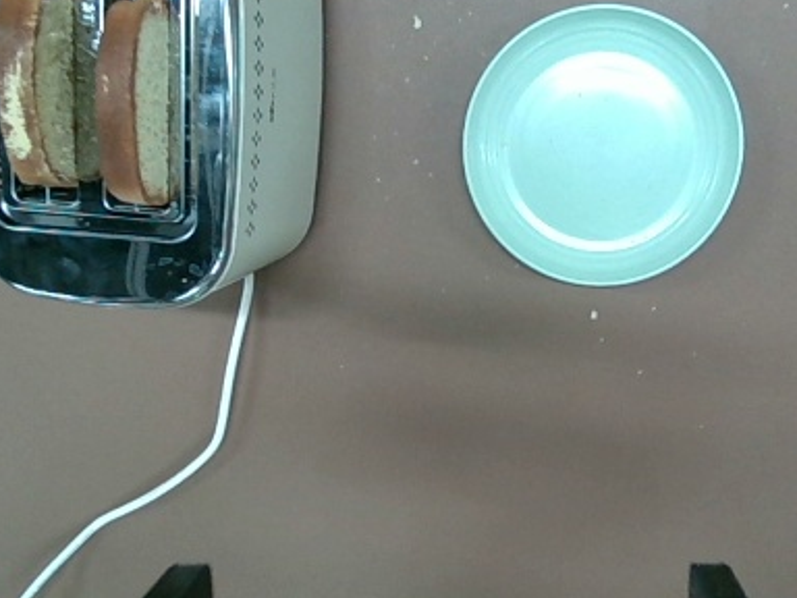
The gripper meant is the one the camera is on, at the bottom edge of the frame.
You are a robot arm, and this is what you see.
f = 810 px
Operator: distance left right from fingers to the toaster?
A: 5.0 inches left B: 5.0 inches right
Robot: A: 5.0 inches left
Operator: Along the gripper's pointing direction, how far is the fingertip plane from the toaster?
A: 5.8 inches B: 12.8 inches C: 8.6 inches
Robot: B: 12.8 inches
